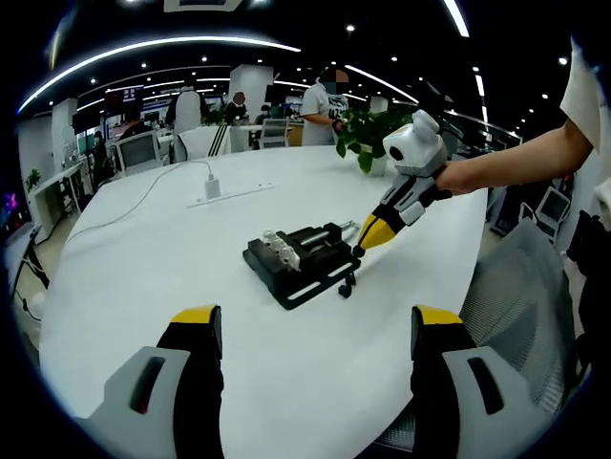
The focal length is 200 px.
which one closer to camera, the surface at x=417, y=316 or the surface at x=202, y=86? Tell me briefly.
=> Going with the surface at x=417, y=316.
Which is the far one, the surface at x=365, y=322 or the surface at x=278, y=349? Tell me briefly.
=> That's the surface at x=365, y=322.
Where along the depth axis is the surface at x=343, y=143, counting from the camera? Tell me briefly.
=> Around 0.767 metres.
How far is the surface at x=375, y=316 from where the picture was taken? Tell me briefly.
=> About 0.231 metres from the camera.
